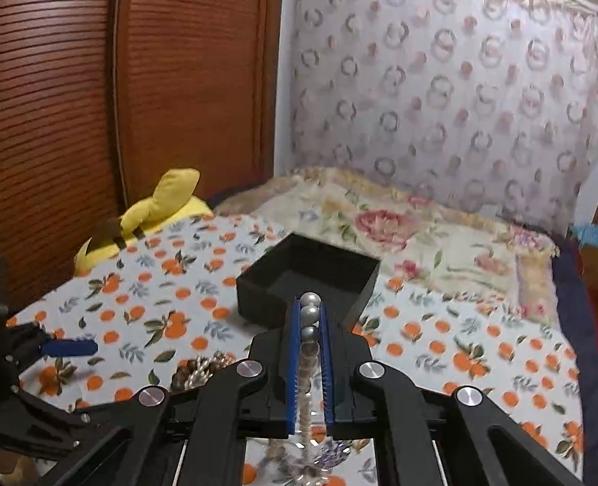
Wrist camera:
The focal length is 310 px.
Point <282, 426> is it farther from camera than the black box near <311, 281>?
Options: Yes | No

No

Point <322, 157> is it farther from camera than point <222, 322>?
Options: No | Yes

Yes

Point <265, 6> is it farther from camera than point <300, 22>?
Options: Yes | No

No

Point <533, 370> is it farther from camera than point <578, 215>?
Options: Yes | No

No

